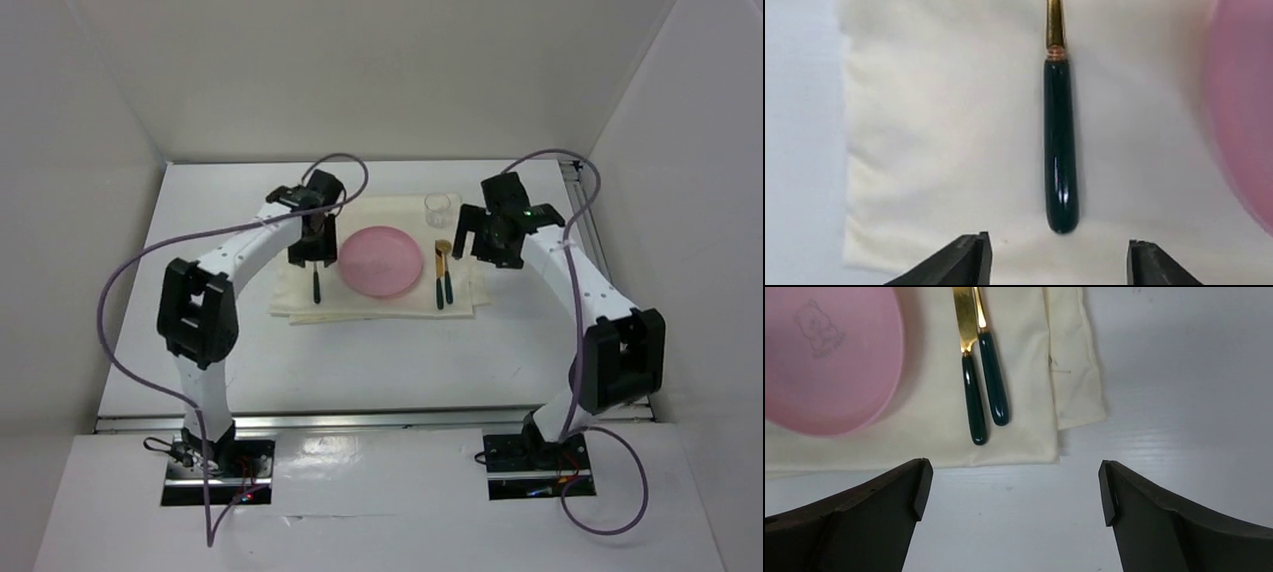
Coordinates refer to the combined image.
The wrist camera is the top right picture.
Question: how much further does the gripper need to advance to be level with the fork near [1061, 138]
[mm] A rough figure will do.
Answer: 74 millimeters

